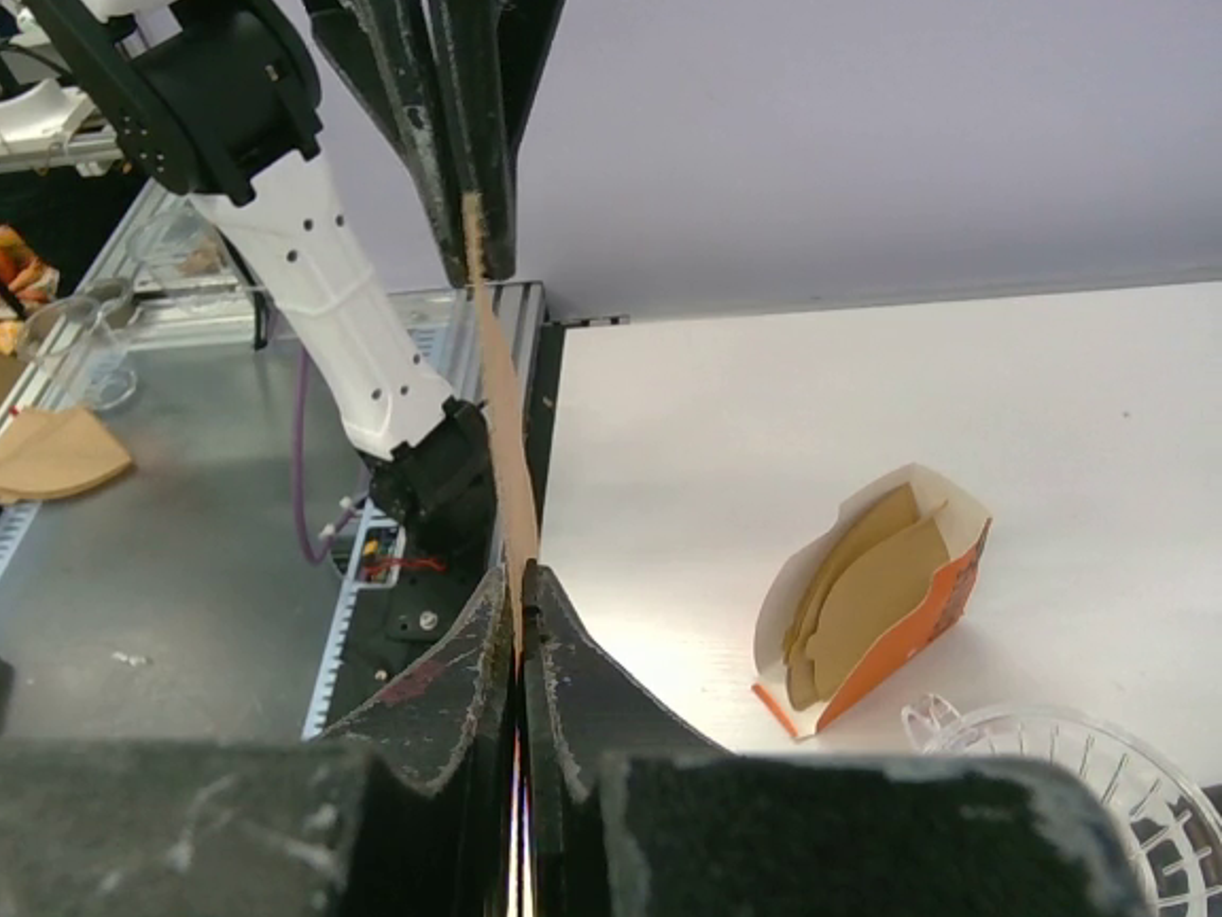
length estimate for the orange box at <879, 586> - 18.7 cm
